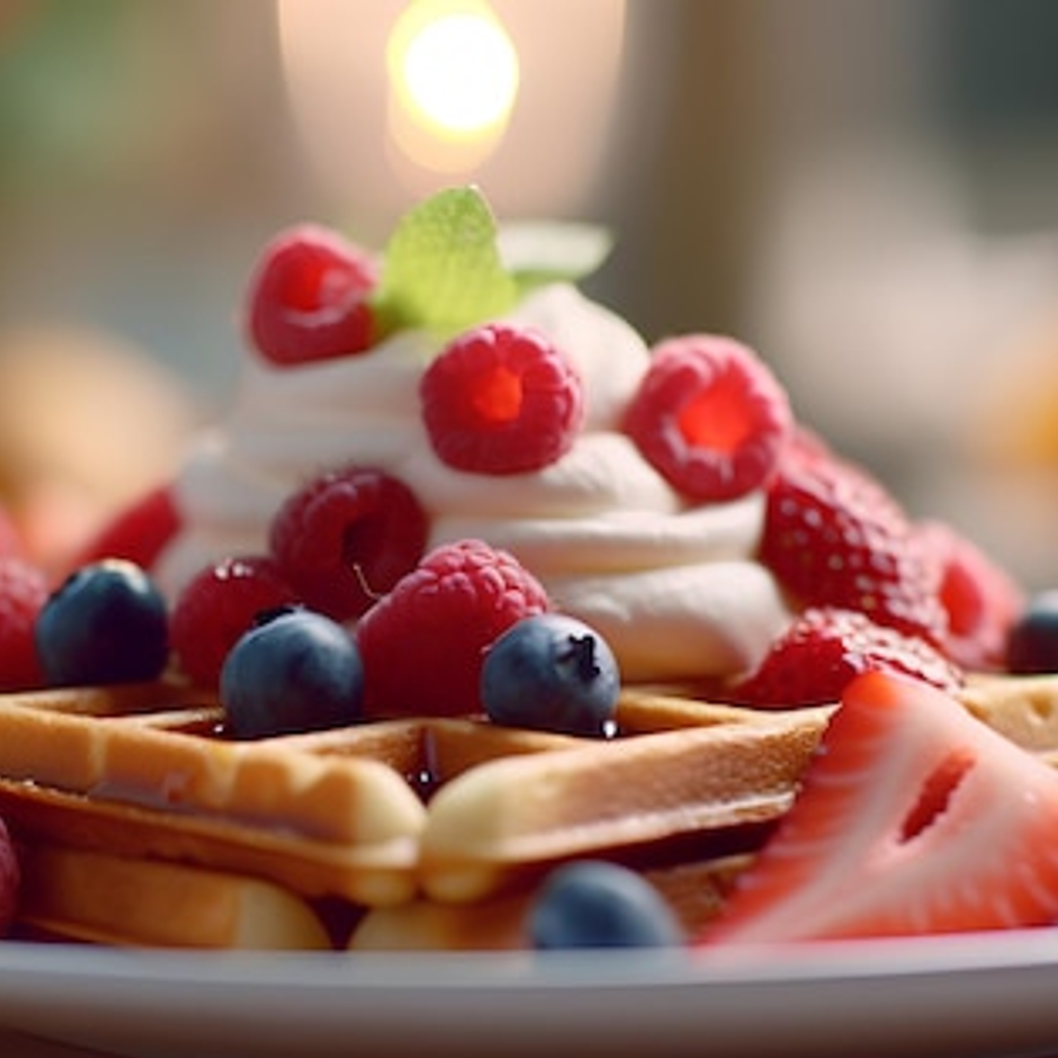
**Question:** How far into the scene is the golden waffle at (395,796), counting from the camera?
[a] 36.1 cm
[b] 18.8 cm
**Answer:** [a]

**Question:** How far apart, point to point, are the golden waffle at (395,796) and the red raspberry at (837,662)?
[a] 1.5 cm
[b] 6.7 cm
[c] 3.1 cm
[d] 14.3 cm
**Answer:** [b]

